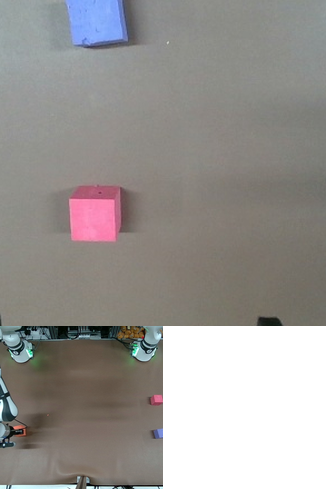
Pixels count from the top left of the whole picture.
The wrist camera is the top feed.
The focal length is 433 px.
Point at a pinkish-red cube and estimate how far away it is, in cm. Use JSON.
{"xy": [97, 214], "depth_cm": 56.6}
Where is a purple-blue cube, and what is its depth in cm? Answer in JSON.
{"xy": [97, 17], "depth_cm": 50.2}
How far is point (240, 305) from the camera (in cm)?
65.5
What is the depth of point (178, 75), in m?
0.57
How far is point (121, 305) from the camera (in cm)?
66.2
